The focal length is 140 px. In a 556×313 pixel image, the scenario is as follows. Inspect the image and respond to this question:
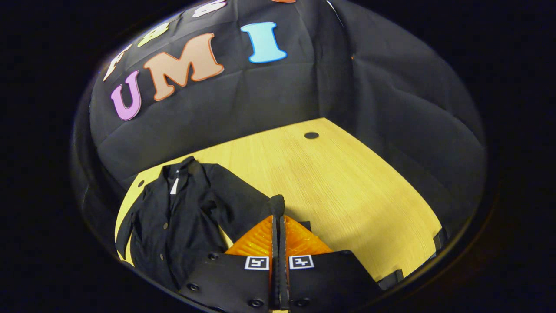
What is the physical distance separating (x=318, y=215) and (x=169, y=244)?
1.219ft

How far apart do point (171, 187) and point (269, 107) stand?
0.618 m

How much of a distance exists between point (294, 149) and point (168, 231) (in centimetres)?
49.0

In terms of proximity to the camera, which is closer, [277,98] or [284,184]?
[284,184]

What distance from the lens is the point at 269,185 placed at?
0.361 metres

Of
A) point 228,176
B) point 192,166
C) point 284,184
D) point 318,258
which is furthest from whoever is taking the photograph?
point 192,166

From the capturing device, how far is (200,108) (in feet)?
1.898

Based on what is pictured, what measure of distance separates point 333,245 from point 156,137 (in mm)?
922

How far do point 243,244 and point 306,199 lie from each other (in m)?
0.236

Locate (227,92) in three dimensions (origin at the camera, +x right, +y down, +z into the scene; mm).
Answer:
(-220, -421, 568)

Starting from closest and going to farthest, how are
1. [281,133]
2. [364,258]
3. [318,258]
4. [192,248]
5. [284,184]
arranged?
[318,258] < [364,258] < [192,248] < [284,184] < [281,133]

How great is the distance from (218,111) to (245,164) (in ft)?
1.277

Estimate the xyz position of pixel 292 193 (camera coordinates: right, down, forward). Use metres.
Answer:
(0.042, 0.061, 0.326)

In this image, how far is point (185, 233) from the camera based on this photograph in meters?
0.268

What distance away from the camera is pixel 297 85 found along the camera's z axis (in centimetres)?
62.9

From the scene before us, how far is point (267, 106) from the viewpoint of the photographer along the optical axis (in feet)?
2.206

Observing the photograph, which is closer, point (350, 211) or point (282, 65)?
point (350, 211)

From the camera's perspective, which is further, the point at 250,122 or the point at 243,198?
the point at 250,122

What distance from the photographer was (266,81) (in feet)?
1.900

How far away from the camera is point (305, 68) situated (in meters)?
0.564

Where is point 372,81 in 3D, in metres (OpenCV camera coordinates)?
(0.612, -0.627, 0.560)

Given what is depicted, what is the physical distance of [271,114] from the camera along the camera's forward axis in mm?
706

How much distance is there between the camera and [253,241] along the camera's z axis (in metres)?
0.094
